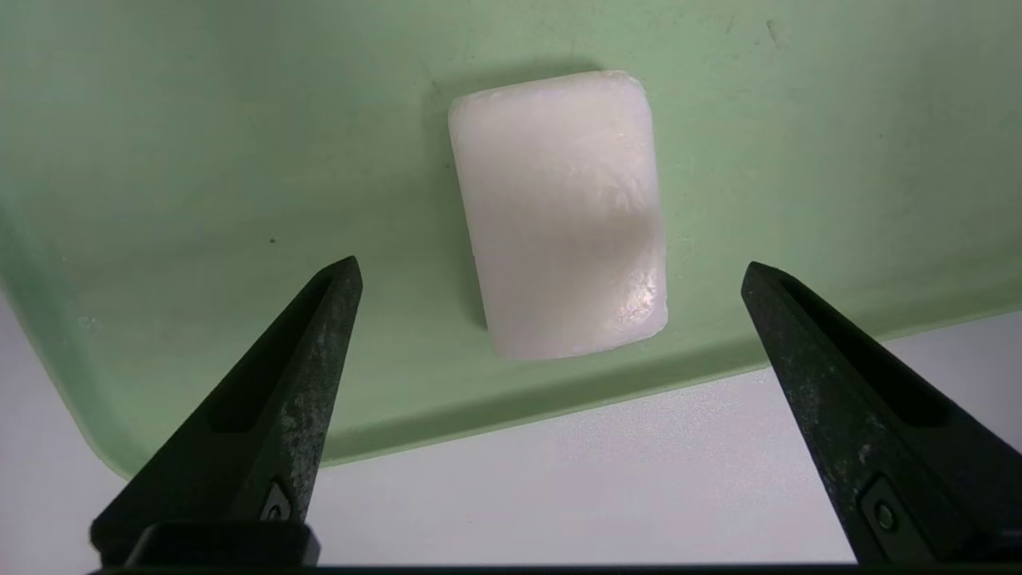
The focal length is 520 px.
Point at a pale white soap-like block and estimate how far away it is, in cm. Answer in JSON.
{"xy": [552, 136], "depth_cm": 14.9}
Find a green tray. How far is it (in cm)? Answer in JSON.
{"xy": [225, 146], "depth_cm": 17.3}
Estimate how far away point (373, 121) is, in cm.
17.3
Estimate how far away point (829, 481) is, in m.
0.091
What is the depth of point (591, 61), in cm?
16.9
